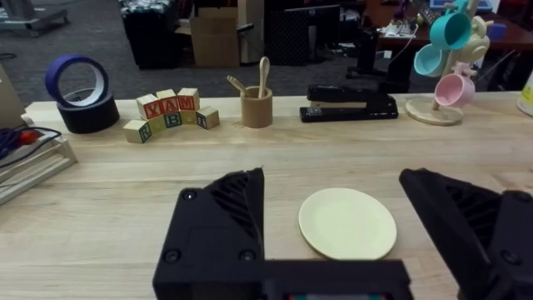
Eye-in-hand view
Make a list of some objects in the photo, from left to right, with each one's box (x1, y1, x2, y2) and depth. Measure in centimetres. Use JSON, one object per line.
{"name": "wooden crate", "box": [0, 65, 77, 205], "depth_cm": 47.2}
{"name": "blue tape roll", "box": [45, 54, 109, 108], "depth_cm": 49.7}
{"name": "black tape roll", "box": [57, 94, 120, 134], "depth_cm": 55.5}
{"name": "wooden letter block", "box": [123, 120, 152, 143], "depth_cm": 51.2}
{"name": "wooden letter block", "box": [137, 94, 163, 120], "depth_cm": 52.4}
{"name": "wooden letter block", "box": [148, 115, 167, 134], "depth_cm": 54.8}
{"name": "wooden letter block", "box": [157, 89, 179, 113], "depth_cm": 53.8}
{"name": "wooden letter block", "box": [164, 112, 182, 128], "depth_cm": 56.1}
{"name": "wooden letter block", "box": [177, 88, 200, 111], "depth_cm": 54.2}
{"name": "wooden letter block", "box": [180, 111, 197, 125], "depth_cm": 56.7}
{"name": "cardboard box", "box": [190, 8, 240, 68], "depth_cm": 298.8}
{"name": "wooden letter block", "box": [197, 107, 220, 129], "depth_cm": 54.5}
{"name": "wooden cup", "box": [241, 86, 273, 128], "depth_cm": 54.3}
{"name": "wooden spoon", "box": [258, 57, 270, 98], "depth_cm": 55.0}
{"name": "pale yellow plate", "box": [299, 188, 397, 260], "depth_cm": 37.0}
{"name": "black stapler", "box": [300, 85, 398, 122], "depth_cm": 56.2}
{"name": "teal mug", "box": [414, 44, 448, 78], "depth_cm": 56.1}
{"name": "teal mug", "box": [430, 0, 471, 50], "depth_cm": 48.2}
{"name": "pink mug", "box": [435, 62, 476, 108], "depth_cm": 52.0}

